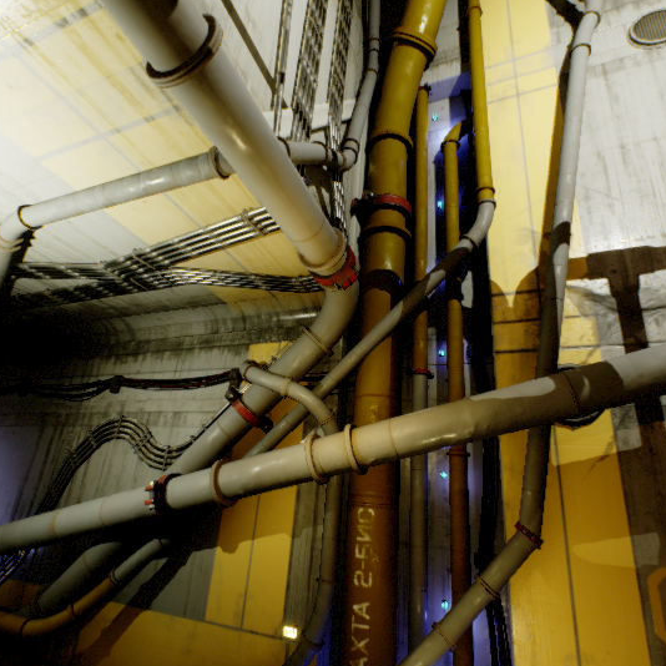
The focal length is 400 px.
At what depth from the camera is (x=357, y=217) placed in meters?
7.53

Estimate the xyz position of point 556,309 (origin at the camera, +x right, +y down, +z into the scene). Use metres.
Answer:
(2.95, -0.29, 5.21)

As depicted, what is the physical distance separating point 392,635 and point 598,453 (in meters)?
3.44

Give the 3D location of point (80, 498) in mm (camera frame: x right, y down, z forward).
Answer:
(-4887, 3224, 7671)

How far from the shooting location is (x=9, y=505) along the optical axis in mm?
8323

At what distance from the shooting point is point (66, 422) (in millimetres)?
8658

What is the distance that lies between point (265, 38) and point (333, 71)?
223 centimetres

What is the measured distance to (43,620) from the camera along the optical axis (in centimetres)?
573

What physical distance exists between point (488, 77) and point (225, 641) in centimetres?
1068

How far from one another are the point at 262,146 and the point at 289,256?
2425mm

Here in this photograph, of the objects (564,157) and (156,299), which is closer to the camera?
(564,157)

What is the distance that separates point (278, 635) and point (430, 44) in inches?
412

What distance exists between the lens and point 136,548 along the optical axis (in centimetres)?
675

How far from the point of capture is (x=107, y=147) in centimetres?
444

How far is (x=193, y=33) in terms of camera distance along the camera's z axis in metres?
2.88

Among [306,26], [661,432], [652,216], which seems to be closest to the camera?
[661,432]

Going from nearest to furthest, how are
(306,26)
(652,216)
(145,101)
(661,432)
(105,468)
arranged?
(145,101) → (661,432) → (652,216) → (306,26) → (105,468)

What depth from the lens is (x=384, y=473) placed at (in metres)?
5.49

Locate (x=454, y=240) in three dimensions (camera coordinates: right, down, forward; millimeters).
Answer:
(2070, -1554, 6828)

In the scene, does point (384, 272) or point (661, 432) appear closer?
point (661, 432)

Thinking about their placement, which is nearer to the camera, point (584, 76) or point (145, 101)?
point (145, 101)

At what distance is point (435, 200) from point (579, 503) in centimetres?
567

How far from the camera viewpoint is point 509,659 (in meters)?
4.59
